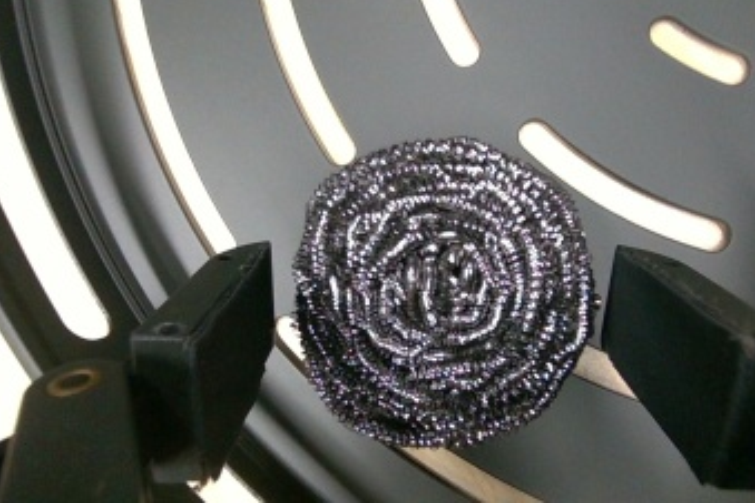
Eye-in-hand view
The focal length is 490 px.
The span of the round steel-wool scourer at [442, 272] from edge to edge is 5.0 cm.
Measured from the camera, the round steel-wool scourer at [442, 272] is 7.9 cm away.
